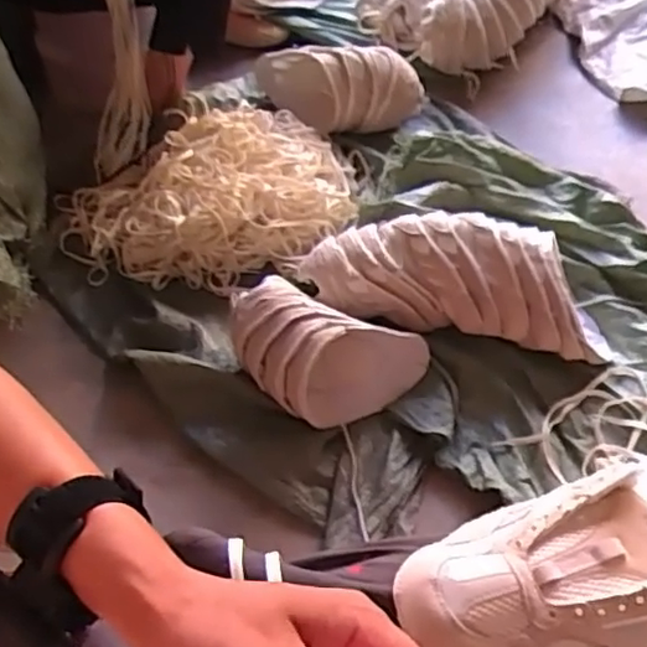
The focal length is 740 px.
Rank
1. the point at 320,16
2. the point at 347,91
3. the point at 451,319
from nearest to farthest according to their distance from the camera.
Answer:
the point at 451,319, the point at 347,91, the point at 320,16

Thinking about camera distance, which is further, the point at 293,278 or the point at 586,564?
the point at 293,278

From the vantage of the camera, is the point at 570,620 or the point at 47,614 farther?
the point at 570,620

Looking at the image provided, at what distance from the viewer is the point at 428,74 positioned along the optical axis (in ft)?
4.988

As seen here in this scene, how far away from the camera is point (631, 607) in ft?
1.413

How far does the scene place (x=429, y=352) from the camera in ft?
3.540

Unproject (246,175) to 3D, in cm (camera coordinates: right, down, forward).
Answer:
(-12.4, -23.8, 119.0)

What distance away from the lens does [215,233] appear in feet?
3.761

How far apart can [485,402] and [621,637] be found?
63.0 centimetres

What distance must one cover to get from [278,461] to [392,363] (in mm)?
211

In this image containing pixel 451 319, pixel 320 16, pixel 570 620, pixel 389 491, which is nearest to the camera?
pixel 570 620

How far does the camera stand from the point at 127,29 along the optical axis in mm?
1252

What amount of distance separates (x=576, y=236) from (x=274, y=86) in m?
0.624

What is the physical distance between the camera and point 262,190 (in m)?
1.182

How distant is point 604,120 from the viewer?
4.774 ft

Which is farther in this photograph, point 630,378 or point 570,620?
point 630,378

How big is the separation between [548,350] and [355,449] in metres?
0.324

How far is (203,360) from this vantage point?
1.071m

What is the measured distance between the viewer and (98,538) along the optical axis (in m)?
0.327

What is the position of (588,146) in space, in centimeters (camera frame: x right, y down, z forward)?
(51.6, -34.4, 143.1)

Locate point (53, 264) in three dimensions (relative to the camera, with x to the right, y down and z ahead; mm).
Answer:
(-432, -94, 1192)

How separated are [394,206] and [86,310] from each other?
51.8cm

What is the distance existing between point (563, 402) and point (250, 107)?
2.403 feet
